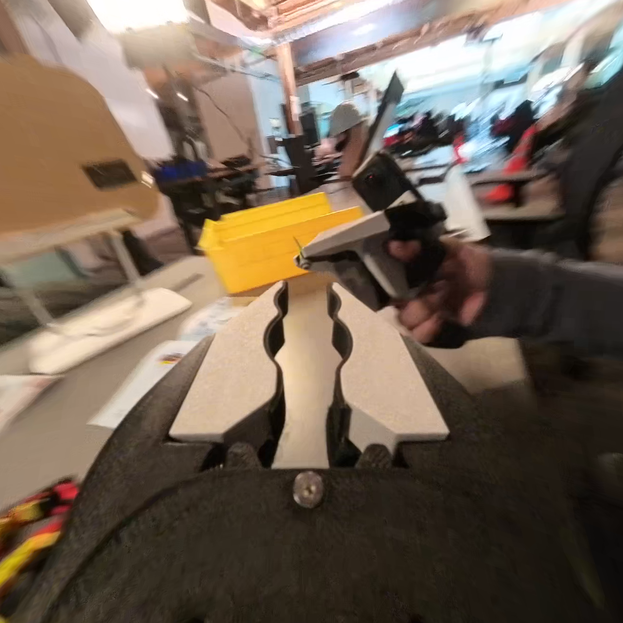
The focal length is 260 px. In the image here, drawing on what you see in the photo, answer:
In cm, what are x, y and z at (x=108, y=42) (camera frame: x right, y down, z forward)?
(-309.5, -411.0, 399.2)

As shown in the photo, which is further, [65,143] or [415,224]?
[65,143]

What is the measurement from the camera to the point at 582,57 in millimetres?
3789

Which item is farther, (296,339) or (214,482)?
(296,339)

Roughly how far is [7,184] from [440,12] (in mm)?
6619

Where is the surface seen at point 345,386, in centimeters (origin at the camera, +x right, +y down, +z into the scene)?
(1.0, 2.2, 7.6)

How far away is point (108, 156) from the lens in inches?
17.05

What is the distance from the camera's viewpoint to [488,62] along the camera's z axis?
447.5 cm

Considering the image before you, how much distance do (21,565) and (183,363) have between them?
0.203m

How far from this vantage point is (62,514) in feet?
0.589

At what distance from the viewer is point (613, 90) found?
0.772m

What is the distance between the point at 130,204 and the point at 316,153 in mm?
3459

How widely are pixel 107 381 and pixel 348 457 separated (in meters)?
0.319

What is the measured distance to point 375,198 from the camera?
0.879ft

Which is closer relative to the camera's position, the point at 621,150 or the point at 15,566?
the point at 15,566

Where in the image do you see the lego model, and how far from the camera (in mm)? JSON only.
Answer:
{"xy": [23, 557], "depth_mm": 158}

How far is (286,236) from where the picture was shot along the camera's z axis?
0.458 meters

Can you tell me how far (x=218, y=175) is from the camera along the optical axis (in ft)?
7.551
